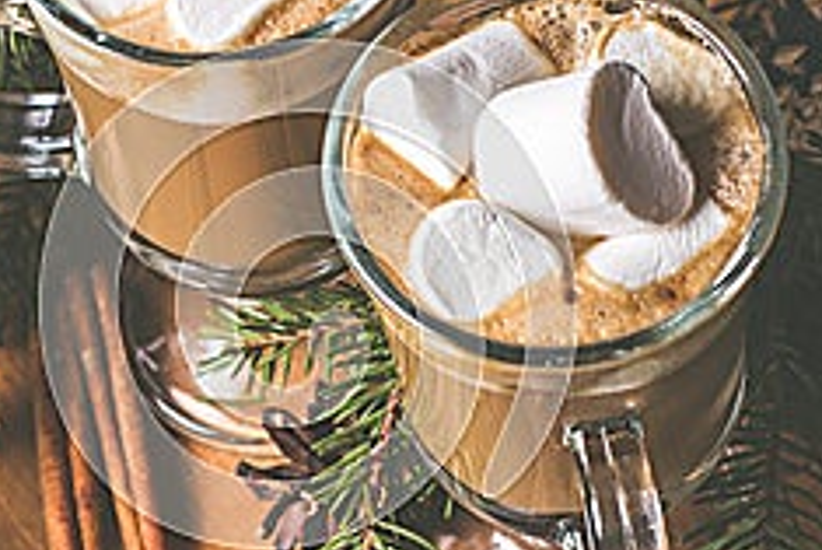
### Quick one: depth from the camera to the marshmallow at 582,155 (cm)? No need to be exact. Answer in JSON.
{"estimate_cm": 64}

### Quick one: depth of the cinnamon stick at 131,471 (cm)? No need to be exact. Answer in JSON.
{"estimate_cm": 74}

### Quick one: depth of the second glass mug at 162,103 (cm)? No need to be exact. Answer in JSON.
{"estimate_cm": 68}

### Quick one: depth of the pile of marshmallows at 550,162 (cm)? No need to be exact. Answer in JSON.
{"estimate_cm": 64}

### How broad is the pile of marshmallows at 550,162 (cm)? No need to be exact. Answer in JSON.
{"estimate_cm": 6}

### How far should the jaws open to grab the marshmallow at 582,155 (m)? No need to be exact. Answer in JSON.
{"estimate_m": 0.03}

